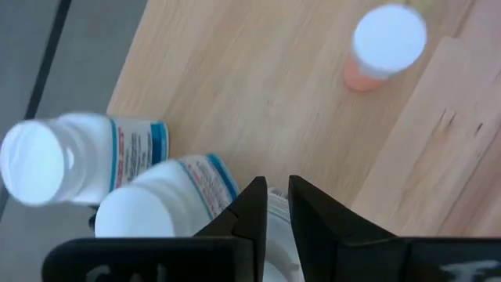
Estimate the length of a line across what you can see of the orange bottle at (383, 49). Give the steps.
Actual size ≈ 2.6 cm
Edge pixels: (362, 18), (398, 72)
Size in pixels = √((398 − 362)² + (72 − 18)²) = 65 px
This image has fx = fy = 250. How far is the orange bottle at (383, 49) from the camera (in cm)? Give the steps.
Distance = focal length × actual size / size in pixels = 250 × 2.6 / 65 = 10.0 cm
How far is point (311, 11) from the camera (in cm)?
16.2
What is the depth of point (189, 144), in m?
0.184
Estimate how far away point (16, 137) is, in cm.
11.7
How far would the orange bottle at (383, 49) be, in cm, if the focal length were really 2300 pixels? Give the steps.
Distance = focal length × actual size / size in pixels = 2300 × 2.6 / 65 = 92.0 cm
